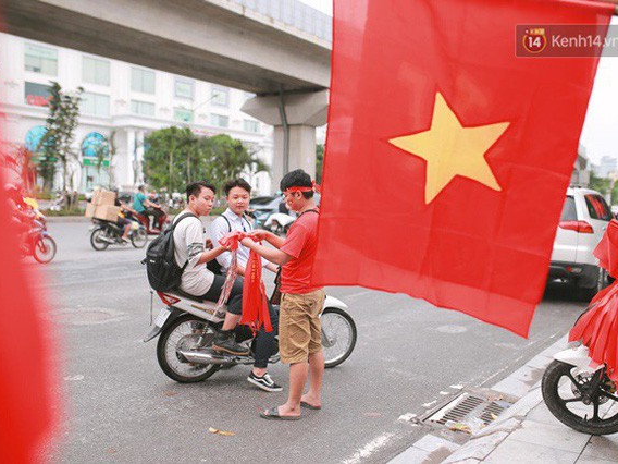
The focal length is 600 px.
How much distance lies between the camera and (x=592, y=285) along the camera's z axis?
934 centimetres

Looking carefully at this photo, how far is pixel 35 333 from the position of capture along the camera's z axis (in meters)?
1.08

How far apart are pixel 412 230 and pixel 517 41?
78 centimetres

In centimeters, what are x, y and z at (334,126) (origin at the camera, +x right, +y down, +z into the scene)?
(10, -41, 232)

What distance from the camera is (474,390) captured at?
5.24 m

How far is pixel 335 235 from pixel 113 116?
66.8 m

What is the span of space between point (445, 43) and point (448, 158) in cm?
43

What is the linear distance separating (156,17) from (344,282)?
1657cm

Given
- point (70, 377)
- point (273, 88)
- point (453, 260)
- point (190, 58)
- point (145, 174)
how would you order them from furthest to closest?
point (145, 174) > point (273, 88) > point (190, 58) > point (70, 377) > point (453, 260)

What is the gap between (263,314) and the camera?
4.82 m

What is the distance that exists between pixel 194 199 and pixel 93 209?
1063cm

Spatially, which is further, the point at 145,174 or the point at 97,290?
the point at 145,174

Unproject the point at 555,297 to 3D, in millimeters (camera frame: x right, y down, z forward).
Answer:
(4166, 1113, 10094)

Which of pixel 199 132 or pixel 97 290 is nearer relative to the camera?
pixel 97 290

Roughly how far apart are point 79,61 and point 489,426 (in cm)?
6288

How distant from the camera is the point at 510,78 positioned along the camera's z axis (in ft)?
7.12

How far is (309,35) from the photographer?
21609 mm

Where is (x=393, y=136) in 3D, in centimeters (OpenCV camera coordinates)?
(33, -37, 232)

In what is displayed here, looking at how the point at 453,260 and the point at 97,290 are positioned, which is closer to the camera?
the point at 453,260

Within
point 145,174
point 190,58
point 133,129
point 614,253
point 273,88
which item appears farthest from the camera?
point 133,129

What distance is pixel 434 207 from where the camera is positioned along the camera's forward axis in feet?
7.63

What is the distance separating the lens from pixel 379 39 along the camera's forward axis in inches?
89.4

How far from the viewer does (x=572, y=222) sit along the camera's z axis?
9.20 meters
